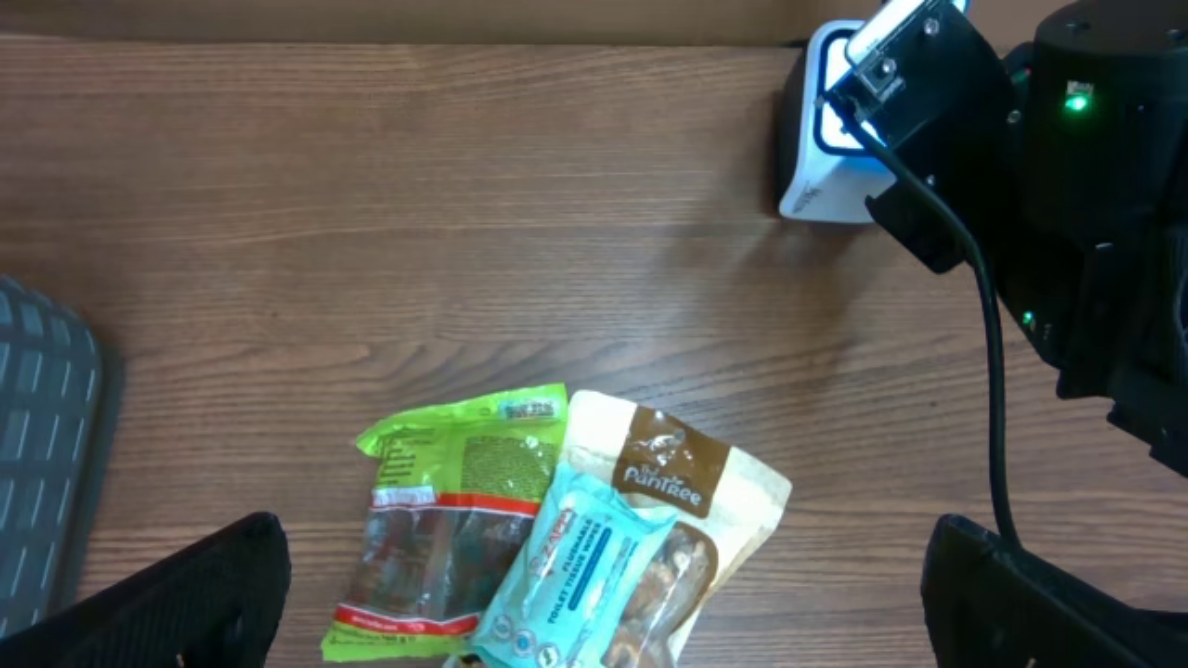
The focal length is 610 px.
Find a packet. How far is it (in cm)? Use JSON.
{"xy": [563, 594], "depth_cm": 34.3}
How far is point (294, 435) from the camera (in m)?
0.42
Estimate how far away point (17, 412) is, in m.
0.32
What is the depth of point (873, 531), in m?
0.43
